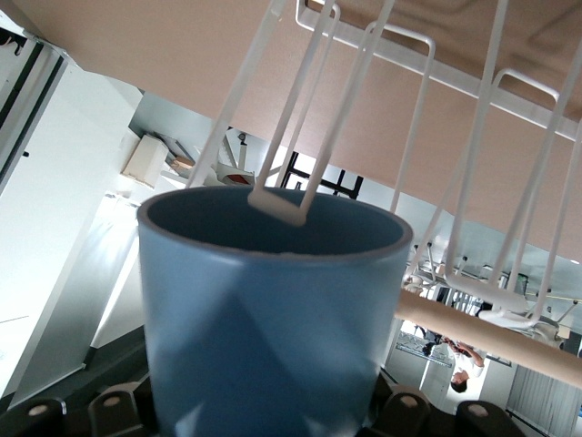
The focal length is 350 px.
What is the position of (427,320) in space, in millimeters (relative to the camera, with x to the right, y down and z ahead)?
(59, 43, 155)

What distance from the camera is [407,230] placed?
97 millimetres

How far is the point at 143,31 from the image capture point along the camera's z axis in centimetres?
34.2

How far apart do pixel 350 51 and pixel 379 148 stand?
0.168 m

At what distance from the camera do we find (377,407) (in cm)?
10.8

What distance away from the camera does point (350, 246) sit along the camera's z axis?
0.420 feet

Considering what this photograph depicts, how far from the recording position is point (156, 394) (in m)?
0.097

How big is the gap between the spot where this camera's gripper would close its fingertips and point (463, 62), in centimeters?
21.7

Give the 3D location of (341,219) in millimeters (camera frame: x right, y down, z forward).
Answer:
(17, -1, 129)

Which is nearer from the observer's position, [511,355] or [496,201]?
[511,355]

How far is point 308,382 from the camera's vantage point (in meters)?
0.082

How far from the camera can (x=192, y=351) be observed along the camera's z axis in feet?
0.267

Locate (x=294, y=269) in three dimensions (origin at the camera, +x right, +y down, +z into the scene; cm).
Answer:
(0.0, 0.9, 7.0)

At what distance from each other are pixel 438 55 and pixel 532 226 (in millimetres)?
346

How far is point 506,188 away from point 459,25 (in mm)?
249

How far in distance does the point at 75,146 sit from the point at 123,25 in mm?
2086

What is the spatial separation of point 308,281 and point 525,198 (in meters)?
0.132

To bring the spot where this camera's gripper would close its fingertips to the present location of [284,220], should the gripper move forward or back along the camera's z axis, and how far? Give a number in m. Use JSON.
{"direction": "back", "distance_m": 0.032}

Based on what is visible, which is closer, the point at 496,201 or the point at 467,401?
the point at 467,401

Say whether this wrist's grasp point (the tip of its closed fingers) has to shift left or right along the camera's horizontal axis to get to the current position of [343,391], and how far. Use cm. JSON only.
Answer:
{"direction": "right", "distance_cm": 2.3}

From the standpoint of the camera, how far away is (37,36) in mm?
463

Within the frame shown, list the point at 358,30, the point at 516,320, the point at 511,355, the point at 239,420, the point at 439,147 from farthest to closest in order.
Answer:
the point at 439,147 > the point at 358,30 > the point at 516,320 > the point at 511,355 > the point at 239,420

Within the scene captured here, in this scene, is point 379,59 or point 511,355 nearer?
point 511,355

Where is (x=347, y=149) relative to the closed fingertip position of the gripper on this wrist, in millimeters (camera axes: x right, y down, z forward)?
(79, -155, 285)

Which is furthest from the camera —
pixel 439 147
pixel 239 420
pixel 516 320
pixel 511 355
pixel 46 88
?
pixel 46 88

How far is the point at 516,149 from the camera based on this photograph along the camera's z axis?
308 millimetres

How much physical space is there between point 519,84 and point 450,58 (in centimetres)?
4.8
